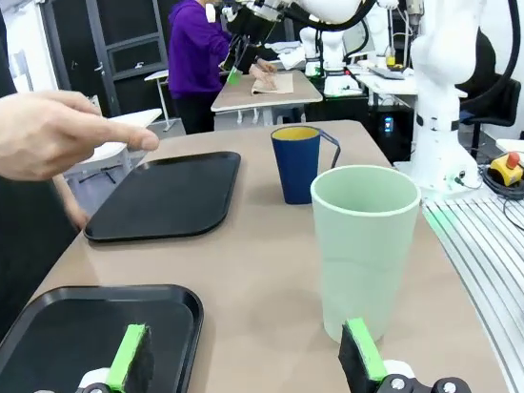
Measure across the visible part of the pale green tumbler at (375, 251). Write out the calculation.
Actual size ≈ 7.4 cm
Endpoints: (320, 256), (410, 248)
Size in the image = √((410 - 320)² + (256 - 248)²) = 90 px
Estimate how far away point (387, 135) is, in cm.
269.4
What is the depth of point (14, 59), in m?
3.471
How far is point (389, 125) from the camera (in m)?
2.637
